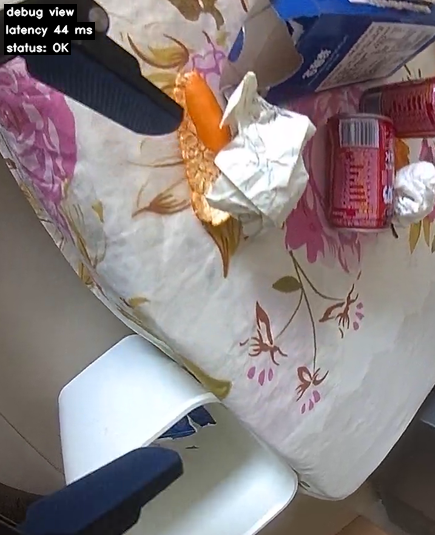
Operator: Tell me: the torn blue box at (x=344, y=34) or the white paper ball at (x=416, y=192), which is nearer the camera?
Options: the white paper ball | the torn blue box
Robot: the torn blue box
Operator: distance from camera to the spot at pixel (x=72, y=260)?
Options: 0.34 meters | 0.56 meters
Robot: 0.34 meters
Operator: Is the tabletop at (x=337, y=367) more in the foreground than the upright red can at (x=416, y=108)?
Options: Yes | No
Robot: No
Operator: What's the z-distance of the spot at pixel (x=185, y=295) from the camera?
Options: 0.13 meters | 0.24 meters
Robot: 0.24 meters
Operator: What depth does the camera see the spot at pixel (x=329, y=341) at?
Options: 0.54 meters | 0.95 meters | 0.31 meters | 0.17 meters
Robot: 0.31 meters
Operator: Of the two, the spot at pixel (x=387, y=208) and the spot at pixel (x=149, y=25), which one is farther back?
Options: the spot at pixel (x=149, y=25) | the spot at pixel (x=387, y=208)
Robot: the spot at pixel (x=387, y=208)
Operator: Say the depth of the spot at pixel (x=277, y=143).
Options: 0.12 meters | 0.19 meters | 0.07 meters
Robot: 0.19 meters
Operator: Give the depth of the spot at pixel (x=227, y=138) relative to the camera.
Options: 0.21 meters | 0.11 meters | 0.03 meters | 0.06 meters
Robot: 0.21 meters
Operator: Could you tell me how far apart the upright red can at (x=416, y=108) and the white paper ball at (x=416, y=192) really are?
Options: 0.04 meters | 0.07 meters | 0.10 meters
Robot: 0.07 meters
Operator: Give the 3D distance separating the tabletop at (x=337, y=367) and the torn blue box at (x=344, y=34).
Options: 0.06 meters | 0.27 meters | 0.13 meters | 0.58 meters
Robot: 0.27 meters
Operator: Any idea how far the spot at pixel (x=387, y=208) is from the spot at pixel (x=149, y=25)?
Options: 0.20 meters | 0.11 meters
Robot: 0.20 meters
